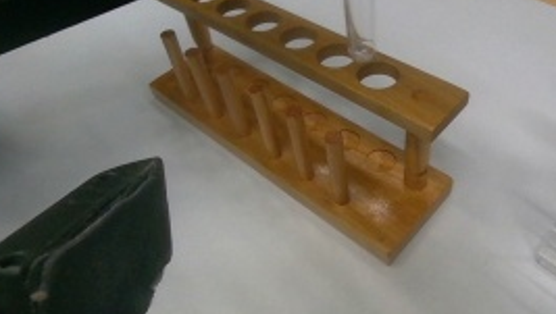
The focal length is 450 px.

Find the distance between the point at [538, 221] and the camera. 0.256 m
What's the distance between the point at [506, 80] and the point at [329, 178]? 0.188 m
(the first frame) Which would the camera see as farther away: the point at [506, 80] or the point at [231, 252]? the point at [506, 80]
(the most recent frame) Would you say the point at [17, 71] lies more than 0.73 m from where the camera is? no
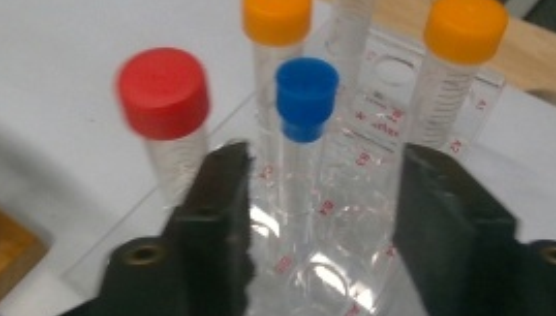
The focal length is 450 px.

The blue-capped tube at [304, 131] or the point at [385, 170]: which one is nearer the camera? the blue-capped tube at [304, 131]
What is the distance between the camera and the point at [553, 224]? 0.217 m
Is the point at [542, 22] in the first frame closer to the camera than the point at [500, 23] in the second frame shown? no
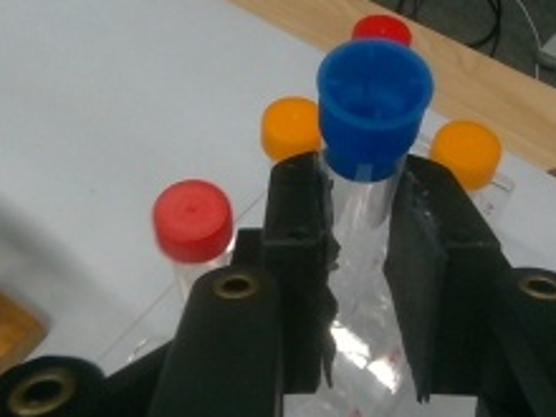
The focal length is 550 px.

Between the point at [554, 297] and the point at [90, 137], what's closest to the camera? the point at [554, 297]
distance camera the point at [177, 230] 0.141 m
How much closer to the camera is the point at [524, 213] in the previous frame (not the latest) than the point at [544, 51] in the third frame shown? 1.044 m
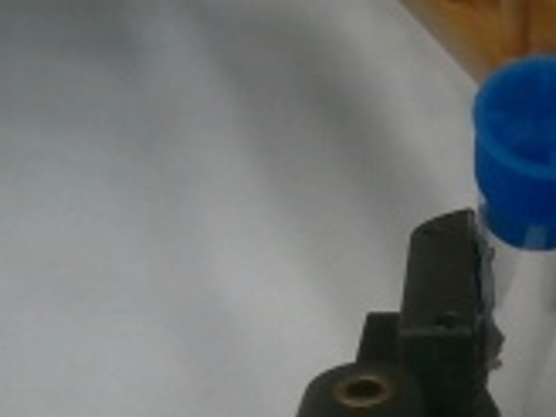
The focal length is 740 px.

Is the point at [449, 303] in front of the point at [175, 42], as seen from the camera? yes
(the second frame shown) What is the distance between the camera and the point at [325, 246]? 0.138 m
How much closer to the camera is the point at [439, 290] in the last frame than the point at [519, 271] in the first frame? 0.158 m
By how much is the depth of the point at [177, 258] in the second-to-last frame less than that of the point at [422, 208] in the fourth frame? 0.081 m
